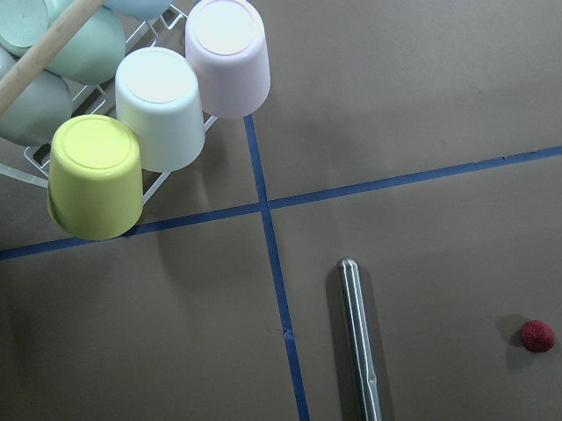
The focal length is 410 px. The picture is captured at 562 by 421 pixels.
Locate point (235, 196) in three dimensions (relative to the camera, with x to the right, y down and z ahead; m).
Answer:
(-0.049, -0.018, 0.436)

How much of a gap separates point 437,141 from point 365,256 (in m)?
0.149

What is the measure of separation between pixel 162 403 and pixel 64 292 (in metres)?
0.151

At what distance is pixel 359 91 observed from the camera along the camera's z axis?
0.452 m

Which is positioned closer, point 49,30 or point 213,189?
point 49,30

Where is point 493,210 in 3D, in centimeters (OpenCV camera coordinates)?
(22.7, -0.2, 43.5)

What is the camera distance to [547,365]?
0.415 meters

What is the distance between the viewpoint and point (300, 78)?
0.454 metres

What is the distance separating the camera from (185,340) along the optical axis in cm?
41.6

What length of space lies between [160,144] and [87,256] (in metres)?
0.183

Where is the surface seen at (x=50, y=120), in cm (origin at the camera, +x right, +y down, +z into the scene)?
(-20.2, -8.1, 35.7)

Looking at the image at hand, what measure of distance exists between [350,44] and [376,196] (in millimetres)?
176

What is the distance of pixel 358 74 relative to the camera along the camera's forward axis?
45.5cm

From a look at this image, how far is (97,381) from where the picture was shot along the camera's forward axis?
1.344 ft

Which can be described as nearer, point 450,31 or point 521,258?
point 521,258

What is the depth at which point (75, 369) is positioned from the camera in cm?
41.1

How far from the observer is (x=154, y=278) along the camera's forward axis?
1.389ft

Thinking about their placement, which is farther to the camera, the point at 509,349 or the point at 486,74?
the point at 486,74

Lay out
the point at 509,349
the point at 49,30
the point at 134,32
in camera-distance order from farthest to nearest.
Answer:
the point at 134,32, the point at 509,349, the point at 49,30

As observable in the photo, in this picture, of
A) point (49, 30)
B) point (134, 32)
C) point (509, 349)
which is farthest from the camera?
point (134, 32)

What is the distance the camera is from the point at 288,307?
1.380 ft

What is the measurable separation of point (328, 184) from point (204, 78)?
0.181 m

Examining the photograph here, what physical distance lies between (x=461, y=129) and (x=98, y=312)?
43.1cm
